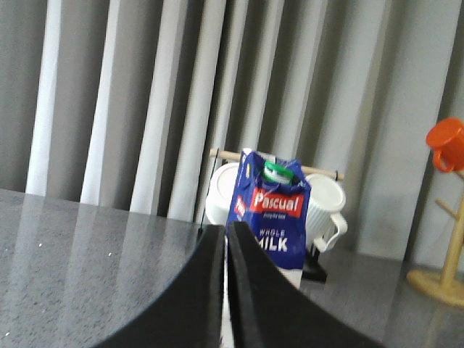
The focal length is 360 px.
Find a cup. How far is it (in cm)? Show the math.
Location: (328, 199)
Edges: (326, 175), (326, 250)
Size in the image = 250 - 175 = 75 px
True size ≈ 12.2 cm
Distance = focal length · true size / size in the image = 360 · 12.2 / 75 = 58.6 cm
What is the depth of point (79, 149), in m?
0.797
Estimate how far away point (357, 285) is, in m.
0.615
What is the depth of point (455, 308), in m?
0.602
